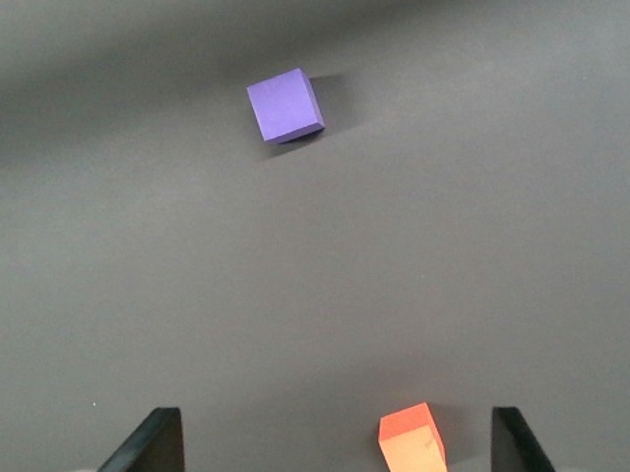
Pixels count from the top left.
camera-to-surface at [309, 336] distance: 650 mm.
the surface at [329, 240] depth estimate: 632 mm.
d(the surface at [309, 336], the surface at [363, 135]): 252 mm.
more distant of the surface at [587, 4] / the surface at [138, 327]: The surface at [138, 327].
